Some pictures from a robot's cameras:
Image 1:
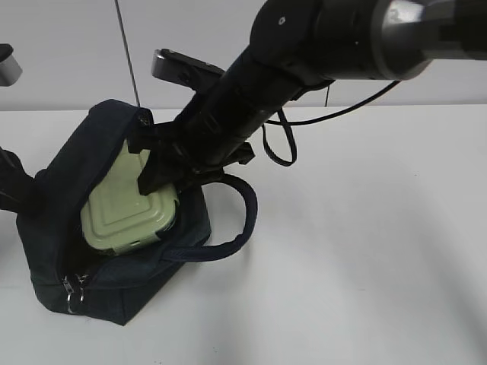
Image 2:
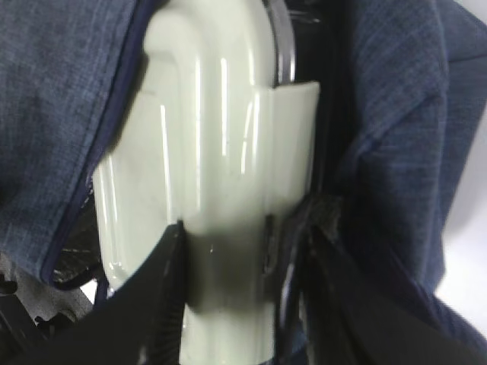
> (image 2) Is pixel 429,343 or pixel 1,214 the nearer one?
pixel 429,343
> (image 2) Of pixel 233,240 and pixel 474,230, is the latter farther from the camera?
yes
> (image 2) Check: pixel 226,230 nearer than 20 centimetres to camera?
yes
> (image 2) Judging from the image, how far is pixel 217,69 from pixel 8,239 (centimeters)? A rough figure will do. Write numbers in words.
sixteen centimetres
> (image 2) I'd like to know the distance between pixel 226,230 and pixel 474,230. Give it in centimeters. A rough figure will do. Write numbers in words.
seventeen centimetres
